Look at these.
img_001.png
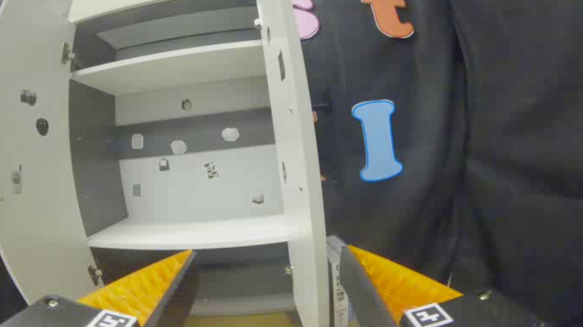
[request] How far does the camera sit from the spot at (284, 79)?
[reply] roughly 333 mm
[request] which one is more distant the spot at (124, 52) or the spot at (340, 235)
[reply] the spot at (340, 235)
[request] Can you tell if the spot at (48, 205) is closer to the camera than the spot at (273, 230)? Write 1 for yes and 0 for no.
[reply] 1
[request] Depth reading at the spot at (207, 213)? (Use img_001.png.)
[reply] roughly 787 mm
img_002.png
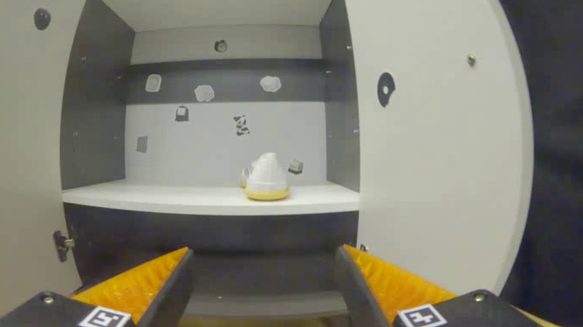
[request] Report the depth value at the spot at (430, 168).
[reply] roughly 216 mm
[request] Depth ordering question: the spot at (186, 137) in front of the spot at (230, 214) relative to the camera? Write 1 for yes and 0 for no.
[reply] 0
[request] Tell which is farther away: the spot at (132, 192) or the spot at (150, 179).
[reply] the spot at (150, 179)
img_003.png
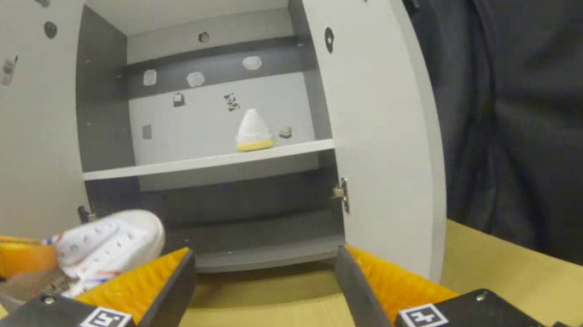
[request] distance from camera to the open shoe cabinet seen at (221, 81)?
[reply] roughly 674 mm
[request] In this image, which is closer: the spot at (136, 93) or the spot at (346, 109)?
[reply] the spot at (346, 109)
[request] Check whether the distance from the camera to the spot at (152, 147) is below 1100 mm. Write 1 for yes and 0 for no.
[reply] 1
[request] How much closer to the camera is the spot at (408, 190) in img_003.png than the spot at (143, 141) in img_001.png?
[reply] 512 mm
